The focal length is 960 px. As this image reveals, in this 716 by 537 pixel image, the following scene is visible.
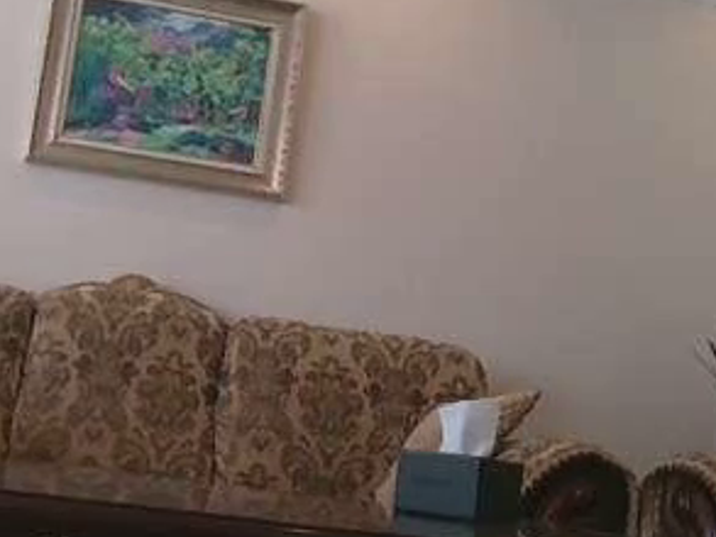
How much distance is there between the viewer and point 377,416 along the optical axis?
8.321ft

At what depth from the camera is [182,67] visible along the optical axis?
2.920 meters

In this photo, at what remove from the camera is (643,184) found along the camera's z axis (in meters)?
3.225

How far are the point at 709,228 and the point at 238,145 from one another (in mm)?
1556

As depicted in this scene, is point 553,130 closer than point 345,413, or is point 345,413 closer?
point 345,413

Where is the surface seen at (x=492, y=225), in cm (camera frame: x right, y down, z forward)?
(41.2, -12.9, 307.0)

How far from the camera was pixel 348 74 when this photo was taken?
120.14 inches

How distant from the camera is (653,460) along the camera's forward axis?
2986 millimetres

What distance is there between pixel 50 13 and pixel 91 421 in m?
1.276

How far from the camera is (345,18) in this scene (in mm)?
3084

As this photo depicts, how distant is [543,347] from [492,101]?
31.55 inches

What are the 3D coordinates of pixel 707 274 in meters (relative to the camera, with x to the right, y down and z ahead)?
(1.117, 0.026, 3.218)

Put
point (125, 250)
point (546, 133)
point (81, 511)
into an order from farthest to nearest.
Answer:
point (546, 133), point (125, 250), point (81, 511)

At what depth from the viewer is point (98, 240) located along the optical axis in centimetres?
276.7

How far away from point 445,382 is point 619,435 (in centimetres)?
71.0

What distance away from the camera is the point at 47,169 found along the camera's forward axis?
9.080ft

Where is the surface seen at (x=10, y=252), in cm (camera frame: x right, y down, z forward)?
(-100.7, -4.8, 269.6)

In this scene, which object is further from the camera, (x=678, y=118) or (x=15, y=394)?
(x=678, y=118)

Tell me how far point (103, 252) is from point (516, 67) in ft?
4.753

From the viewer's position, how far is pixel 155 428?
240.3 cm

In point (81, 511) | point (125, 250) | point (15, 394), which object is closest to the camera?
point (81, 511)

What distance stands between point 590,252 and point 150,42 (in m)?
1.520

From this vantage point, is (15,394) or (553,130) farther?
(553,130)
